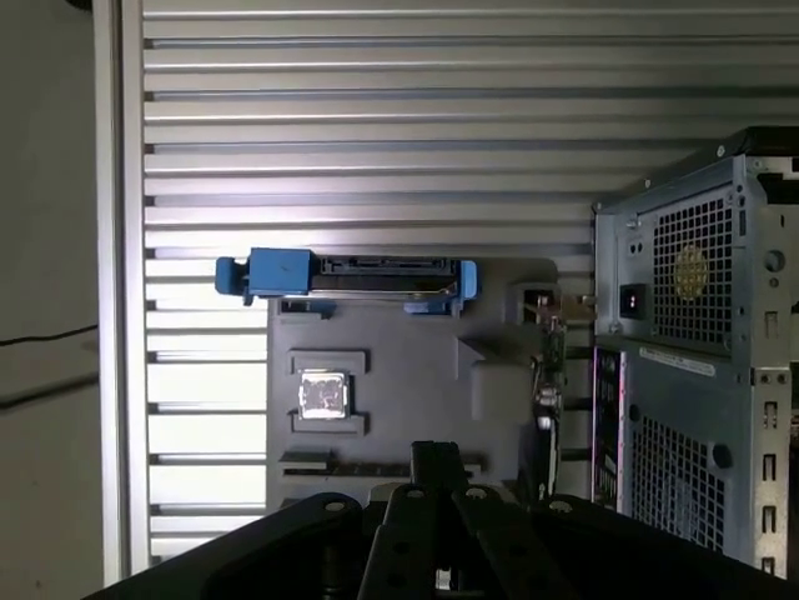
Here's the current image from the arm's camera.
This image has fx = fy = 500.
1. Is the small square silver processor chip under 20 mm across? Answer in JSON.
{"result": false}
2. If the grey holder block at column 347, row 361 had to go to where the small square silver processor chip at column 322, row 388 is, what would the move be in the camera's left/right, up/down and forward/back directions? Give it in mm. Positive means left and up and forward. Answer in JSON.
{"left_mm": 18, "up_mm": -19, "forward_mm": -1}
